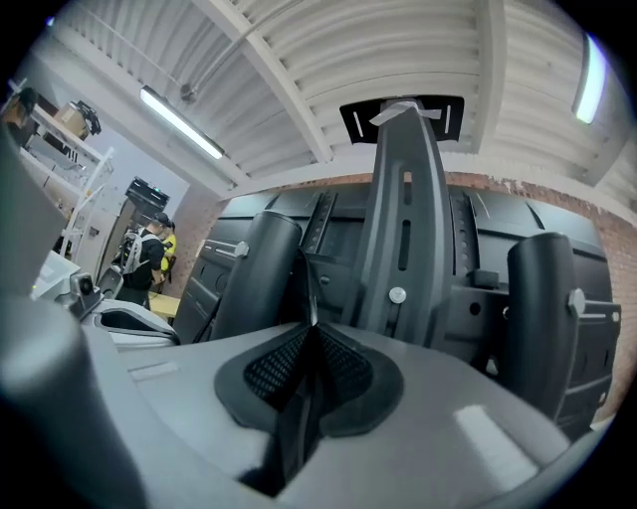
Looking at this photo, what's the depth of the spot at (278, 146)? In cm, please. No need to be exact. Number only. 152
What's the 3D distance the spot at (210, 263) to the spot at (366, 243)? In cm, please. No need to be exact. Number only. 24
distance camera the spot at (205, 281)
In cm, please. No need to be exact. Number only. 21
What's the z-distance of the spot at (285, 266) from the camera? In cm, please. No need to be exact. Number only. 13
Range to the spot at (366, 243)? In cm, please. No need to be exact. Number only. 12
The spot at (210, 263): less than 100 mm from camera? No.
